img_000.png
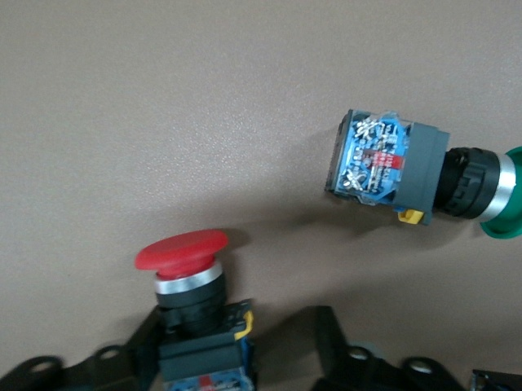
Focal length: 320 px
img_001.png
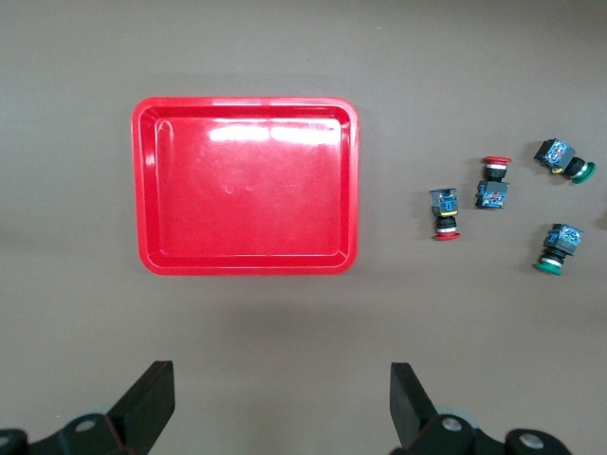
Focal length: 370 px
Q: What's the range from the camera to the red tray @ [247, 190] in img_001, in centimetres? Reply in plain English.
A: The red tray @ [247, 190] in img_001 appears at a camera distance of 57 cm.
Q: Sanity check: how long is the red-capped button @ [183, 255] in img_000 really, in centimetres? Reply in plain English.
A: At its longest, the red-capped button @ [183, 255] in img_000 measures roughly 4 cm.
